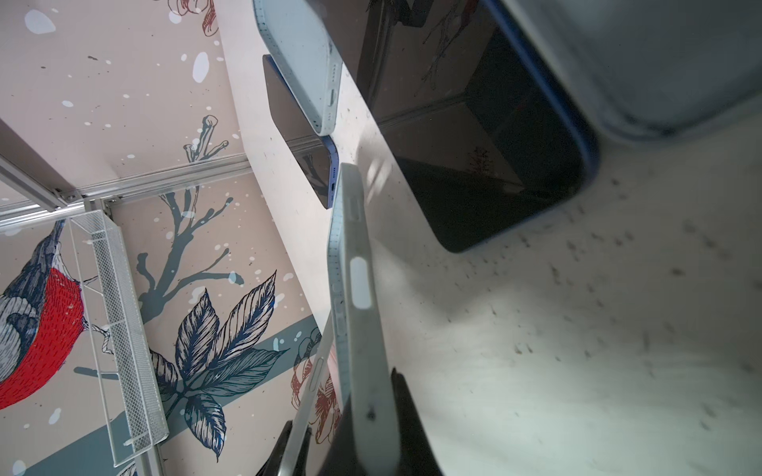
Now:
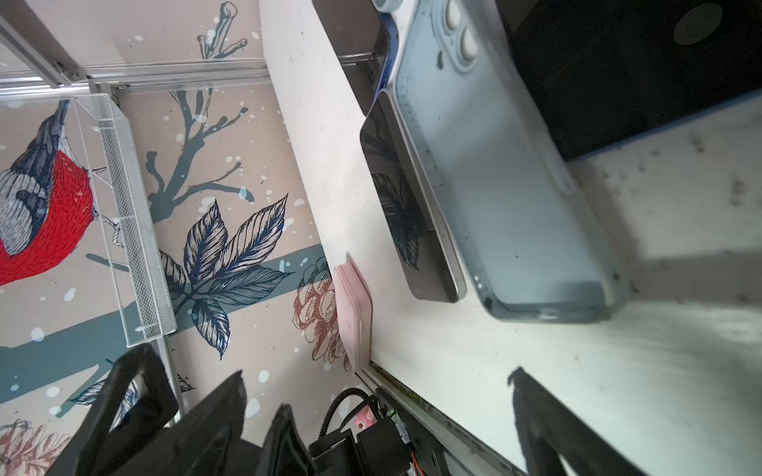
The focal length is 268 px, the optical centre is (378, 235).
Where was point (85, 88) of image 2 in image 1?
[80, 206]
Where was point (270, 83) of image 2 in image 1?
[251, 172]
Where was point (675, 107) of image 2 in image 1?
[501, 222]
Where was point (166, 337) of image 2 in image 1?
[156, 447]
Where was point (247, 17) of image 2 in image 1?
[227, 123]
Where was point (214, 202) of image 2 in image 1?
[205, 292]
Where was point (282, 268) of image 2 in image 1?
[276, 346]
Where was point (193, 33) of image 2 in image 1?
[179, 144]
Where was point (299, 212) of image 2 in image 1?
[289, 286]
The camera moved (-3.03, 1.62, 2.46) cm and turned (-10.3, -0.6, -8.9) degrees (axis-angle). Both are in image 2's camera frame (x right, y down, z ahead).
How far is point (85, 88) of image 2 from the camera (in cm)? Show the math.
In image 1: (80, 206)
Lens distortion: small, but non-square pixels can throw off triangulation
Estimated depth ~ 57.4 cm
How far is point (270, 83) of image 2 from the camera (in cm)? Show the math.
In image 1: (251, 172)
Lens distortion: small, but non-square pixels can throw off triangulation
Estimated depth ~ 73.3 cm
